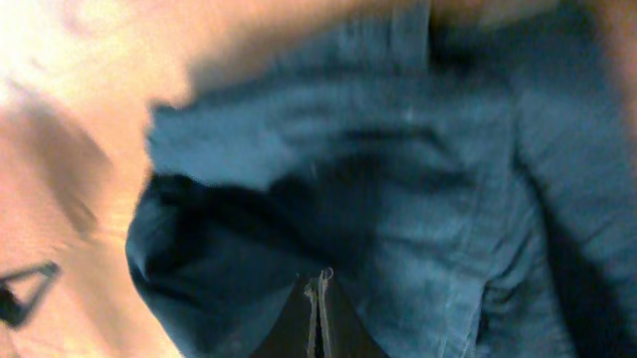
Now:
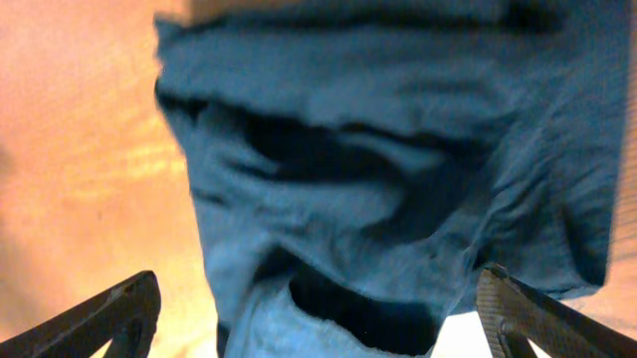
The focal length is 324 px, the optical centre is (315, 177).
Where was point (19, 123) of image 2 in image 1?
[136, 148]
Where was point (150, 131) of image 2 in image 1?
hidden
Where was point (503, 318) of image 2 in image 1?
on the gripper
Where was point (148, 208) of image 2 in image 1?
hidden
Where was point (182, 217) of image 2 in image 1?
hidden
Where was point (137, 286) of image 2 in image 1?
on the gripper
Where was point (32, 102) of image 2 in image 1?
hidden
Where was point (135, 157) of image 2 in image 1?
hidden
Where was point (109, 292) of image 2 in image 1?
on the gripper
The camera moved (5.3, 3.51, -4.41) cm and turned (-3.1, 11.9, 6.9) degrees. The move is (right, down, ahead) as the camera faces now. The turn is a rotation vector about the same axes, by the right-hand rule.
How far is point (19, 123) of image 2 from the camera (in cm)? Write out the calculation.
Match in image 1: (136, 148)
Lens distortion: small
Corrected for the turn = (136, 148) rotated by (3.1, -11.9, -6.9) degrees = (30, 154)
Shift in y = 154 - 123 = 31 px
Pixels from centre = 154 - 177 = -23 px
Depth = (focal length · move down - pixels from centre · move ahead) / shift = (324 · 3.51 - (-23) · (-4.41)) / 31 = (1137.24 - 101.43) / 31 = 1035.81 / 31 = 33.4 cm
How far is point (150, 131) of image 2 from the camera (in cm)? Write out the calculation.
Match in image 1: hidden, so can't triangulate
Estimated depth ≈ 28.6 cm
